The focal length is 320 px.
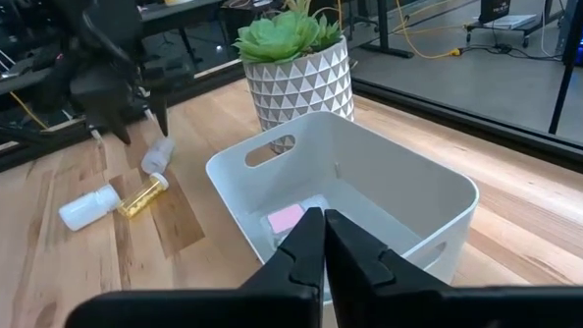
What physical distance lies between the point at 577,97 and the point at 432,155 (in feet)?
8.192

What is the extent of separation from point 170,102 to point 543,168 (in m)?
0.666

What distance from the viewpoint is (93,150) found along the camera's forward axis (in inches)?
22.85

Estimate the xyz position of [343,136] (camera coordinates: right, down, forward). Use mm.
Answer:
(52, -27, 321)

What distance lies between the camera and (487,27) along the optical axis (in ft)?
10.835

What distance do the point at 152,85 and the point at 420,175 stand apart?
322 mm

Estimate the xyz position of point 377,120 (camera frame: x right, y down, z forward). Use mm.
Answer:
(124, -63, 458)

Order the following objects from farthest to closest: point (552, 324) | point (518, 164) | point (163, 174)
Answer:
point (163, 174) → point (518, 164) → point (552, 324)

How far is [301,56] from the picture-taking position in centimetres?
35.2

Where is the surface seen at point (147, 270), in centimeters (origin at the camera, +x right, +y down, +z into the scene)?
(-13.9, 10.3, 30.7)

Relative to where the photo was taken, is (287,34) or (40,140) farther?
(40,140)

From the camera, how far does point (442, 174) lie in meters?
0.223

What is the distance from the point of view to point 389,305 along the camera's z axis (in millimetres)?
51

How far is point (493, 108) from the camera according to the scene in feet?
7.284

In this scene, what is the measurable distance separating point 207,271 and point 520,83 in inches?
114.89

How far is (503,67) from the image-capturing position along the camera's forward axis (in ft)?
8.950

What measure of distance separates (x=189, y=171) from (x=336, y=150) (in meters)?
0.221

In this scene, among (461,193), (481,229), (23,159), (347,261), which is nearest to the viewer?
(347,261)

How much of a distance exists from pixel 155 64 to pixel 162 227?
19.4 cm

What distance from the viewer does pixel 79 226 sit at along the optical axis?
38.2 cm

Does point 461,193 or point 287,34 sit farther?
point 287,34

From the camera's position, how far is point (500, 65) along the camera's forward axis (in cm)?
277.3

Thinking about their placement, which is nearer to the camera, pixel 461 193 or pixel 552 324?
pixel 552 324
